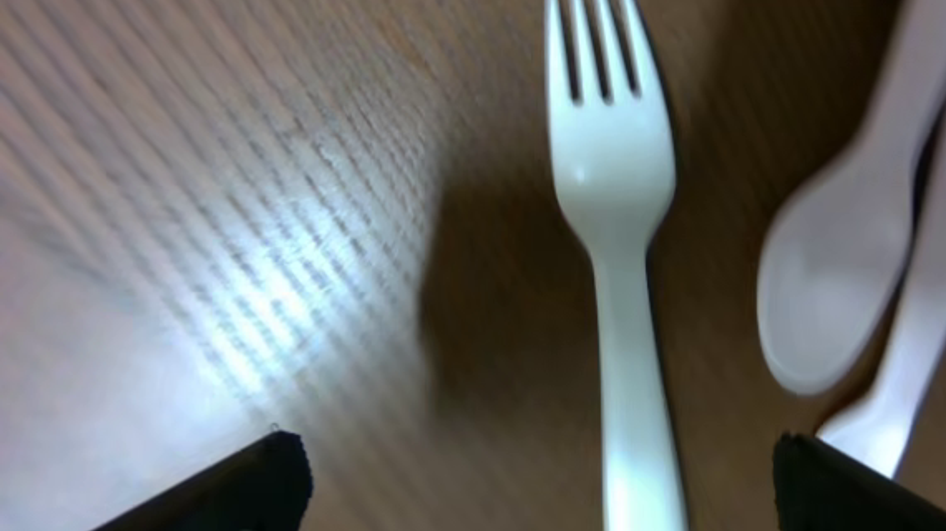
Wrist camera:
Q1. For someone facing the lens head-on, which arm, left or right, would have to reach across their body to touch the white spoon at (x=838, y=236)?
A1. Right.

Q2. Would the white spoon at (x=838, y=236) be cut away before the middle if you cropped the photo bit by bit from its left side?
A2. No.

